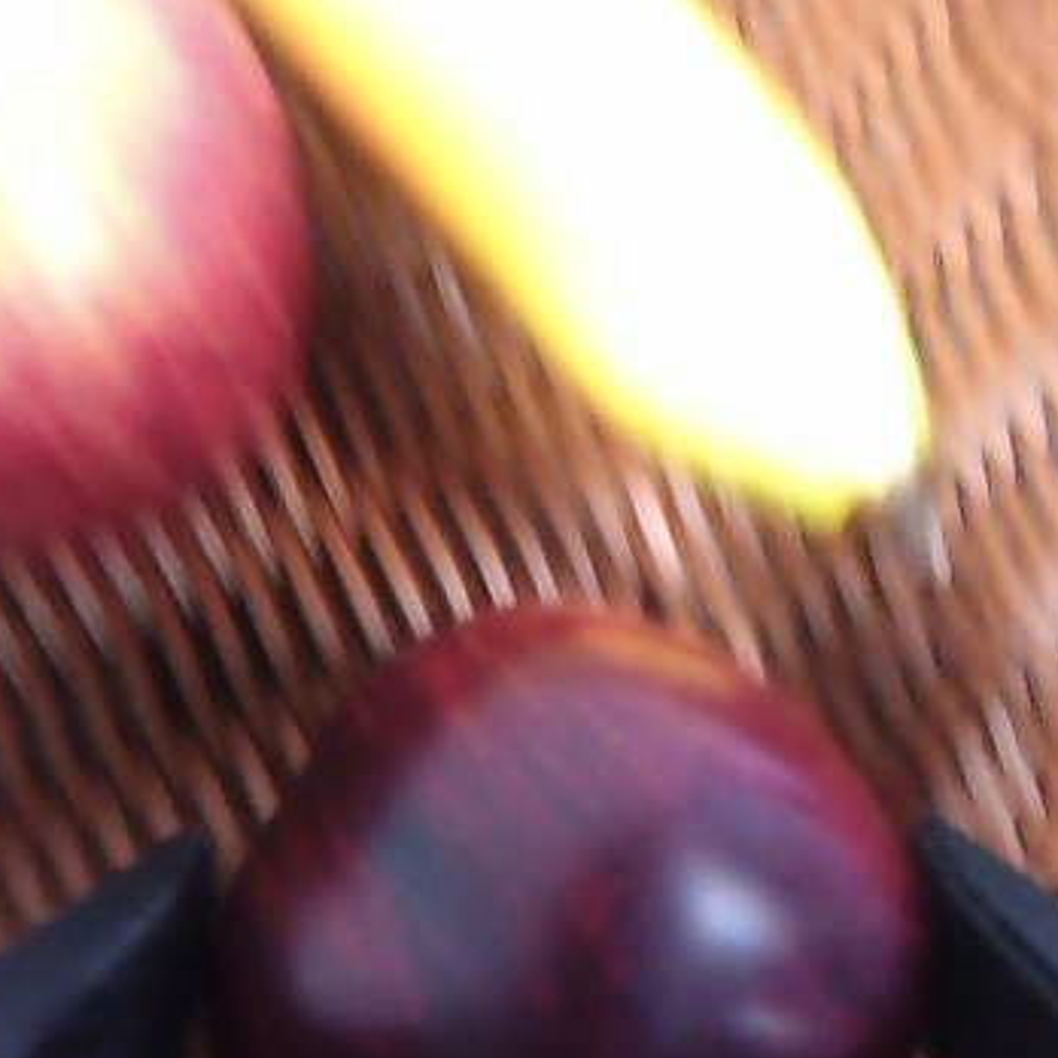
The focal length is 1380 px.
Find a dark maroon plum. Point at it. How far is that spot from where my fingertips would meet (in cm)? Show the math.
Where the fingertips would meet: pixel (575, 865), depth ≈ 12.3 cm
Dark maroon plum: pixel (573, 925), depth ≈ 9.4 cm
Forward = object depth − fingertip depth = 9.4 − 12.3 = -2.9 cm
Right of the fingertips ≈ 0.0 cm
Down from the fingertips ≈ -0.3 cm
Straight-line distance = √(forward² + right² + down²) = √((-2.9)² + 0.0² + (-0.3)²) = 2.9 cm
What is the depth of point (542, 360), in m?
0.170
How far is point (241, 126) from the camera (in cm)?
12.2
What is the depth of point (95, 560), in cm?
16.2
